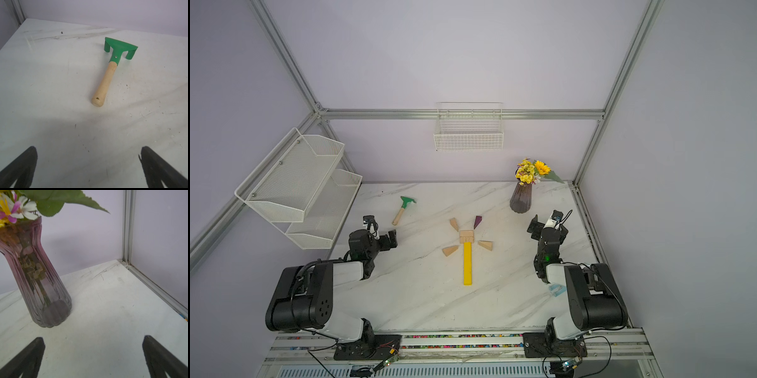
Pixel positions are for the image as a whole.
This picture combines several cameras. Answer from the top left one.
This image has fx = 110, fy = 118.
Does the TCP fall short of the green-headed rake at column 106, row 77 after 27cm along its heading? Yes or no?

No.

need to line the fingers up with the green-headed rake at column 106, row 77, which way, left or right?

Right.

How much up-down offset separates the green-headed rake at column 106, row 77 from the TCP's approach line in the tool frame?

2.3cm up.

